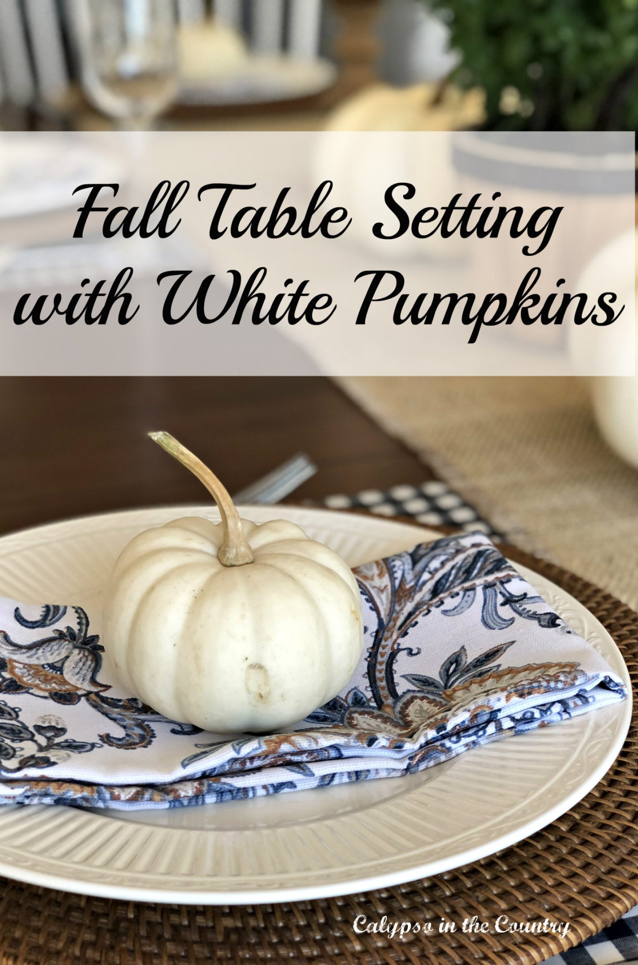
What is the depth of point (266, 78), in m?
2.43
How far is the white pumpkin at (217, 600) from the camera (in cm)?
40.8
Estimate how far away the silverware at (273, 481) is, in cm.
71.1
